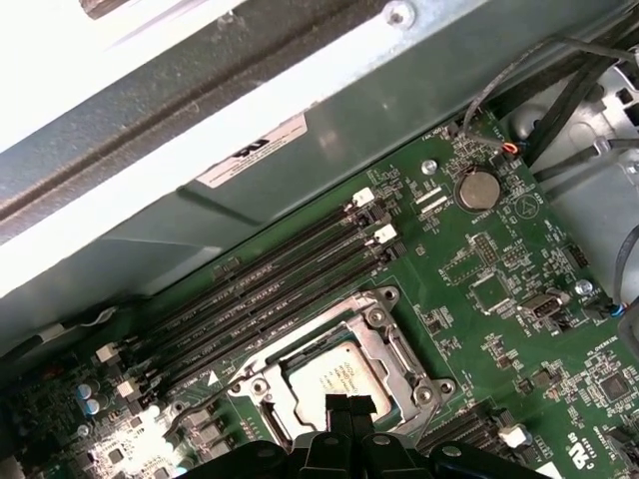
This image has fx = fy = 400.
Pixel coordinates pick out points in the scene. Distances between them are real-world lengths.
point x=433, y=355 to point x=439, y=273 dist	4.2 centimeters
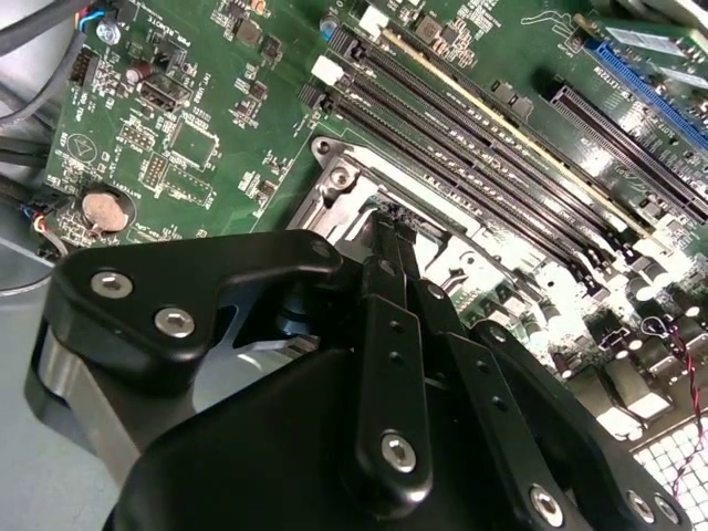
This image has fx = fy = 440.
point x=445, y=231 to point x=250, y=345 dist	11.5 centimeters
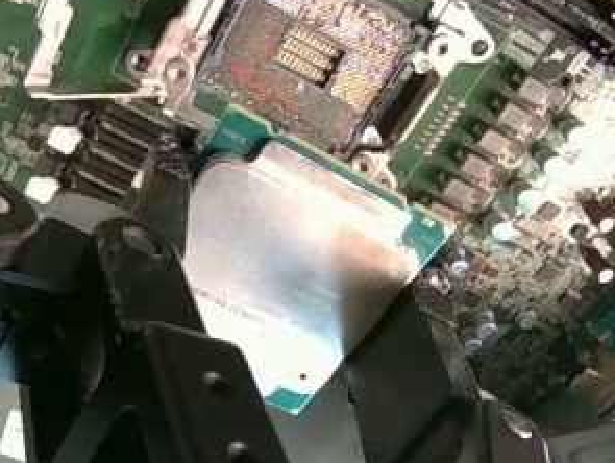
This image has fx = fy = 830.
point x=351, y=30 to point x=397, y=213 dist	13.4 centimeters
